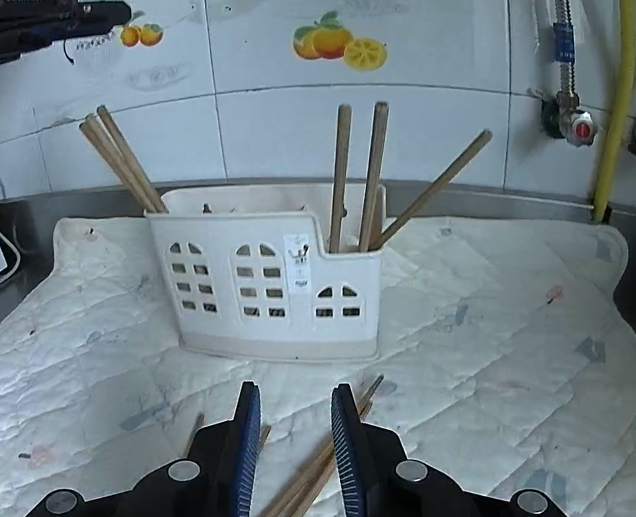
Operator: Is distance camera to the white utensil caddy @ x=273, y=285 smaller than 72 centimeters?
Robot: Yes
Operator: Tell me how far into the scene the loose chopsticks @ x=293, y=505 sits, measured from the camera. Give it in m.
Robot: The camera is 0.225 meters from the loose chopsticks @ x=293, y=505.
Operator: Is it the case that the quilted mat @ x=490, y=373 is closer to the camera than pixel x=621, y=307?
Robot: Yes
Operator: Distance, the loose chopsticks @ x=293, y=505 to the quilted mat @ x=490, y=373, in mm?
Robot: Around 204 millimeters, point to point.
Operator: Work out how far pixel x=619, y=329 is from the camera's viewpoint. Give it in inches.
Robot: 14.0 inches.
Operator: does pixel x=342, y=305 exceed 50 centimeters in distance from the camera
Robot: No
